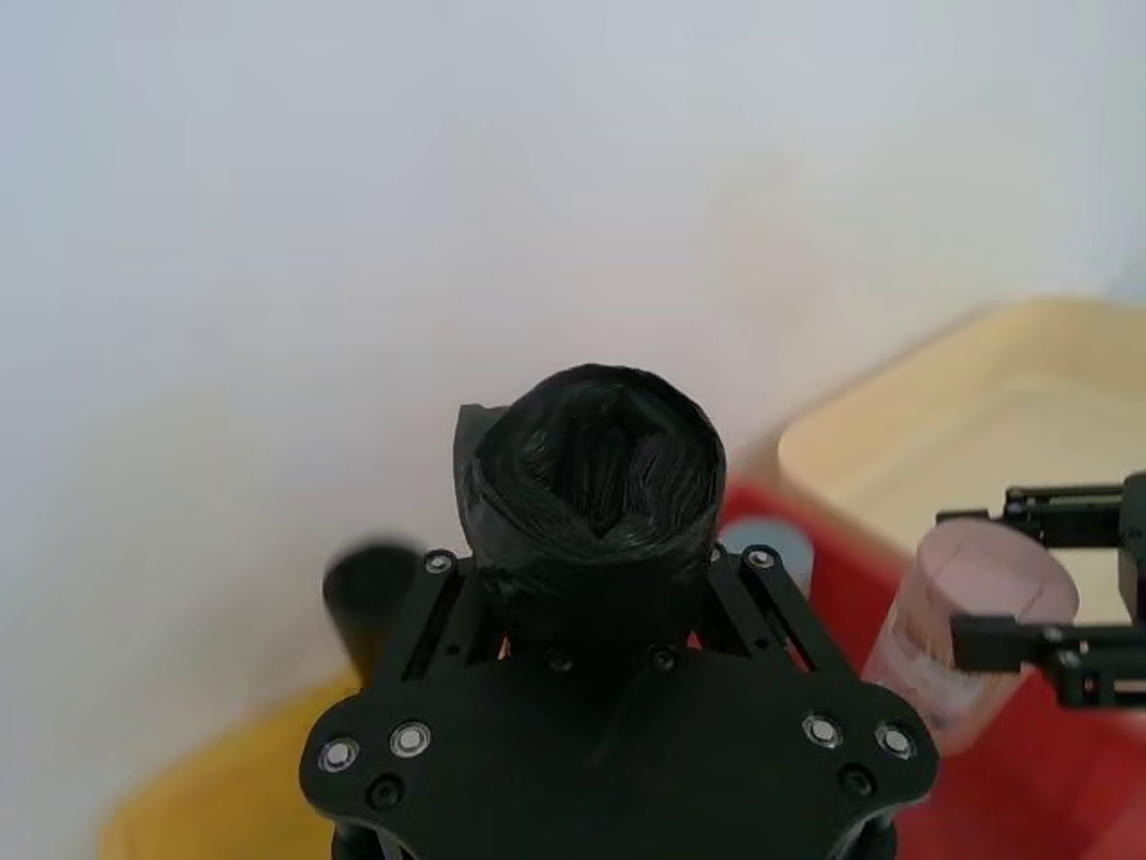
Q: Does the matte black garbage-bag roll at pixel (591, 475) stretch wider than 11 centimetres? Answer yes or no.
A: no
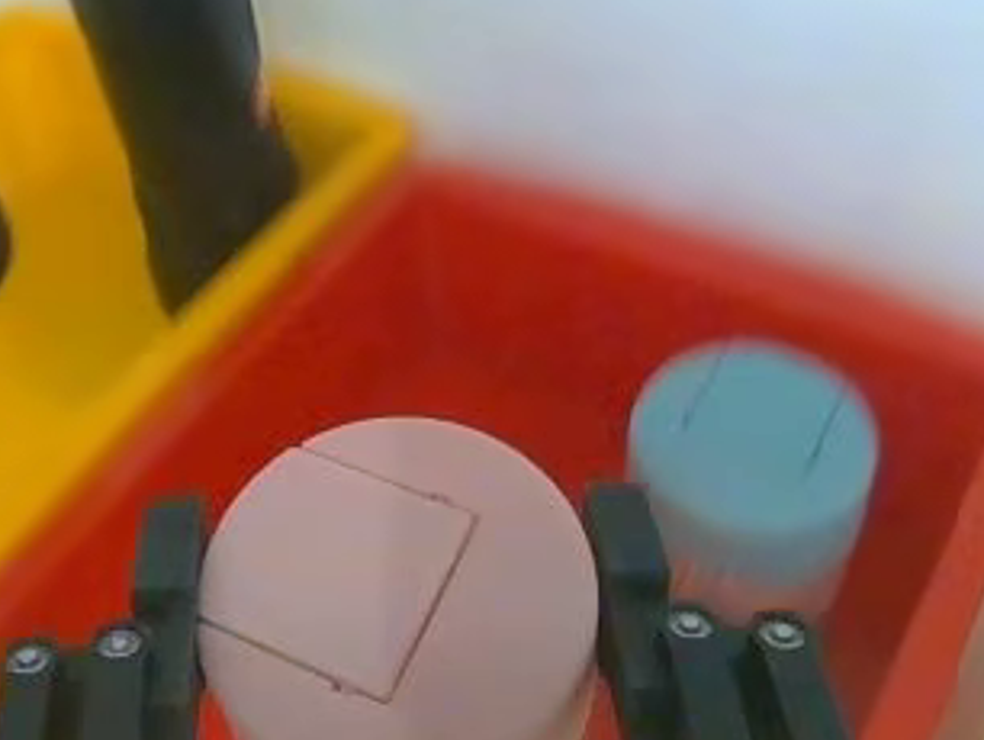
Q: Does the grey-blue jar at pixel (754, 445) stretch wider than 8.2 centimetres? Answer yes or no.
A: no
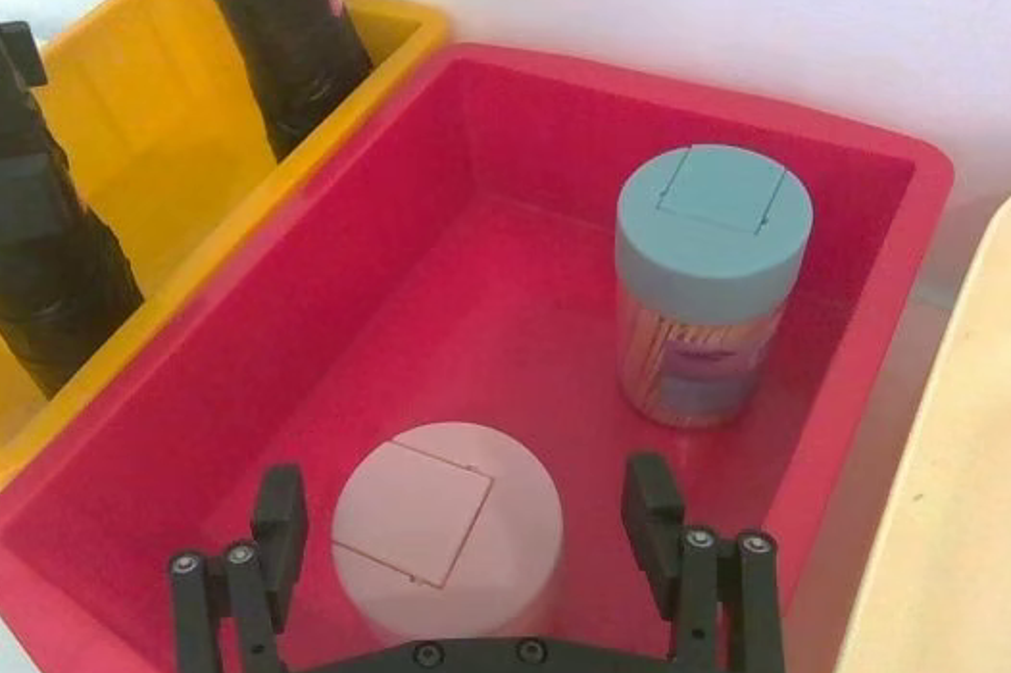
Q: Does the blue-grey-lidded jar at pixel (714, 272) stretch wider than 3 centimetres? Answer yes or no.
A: yes
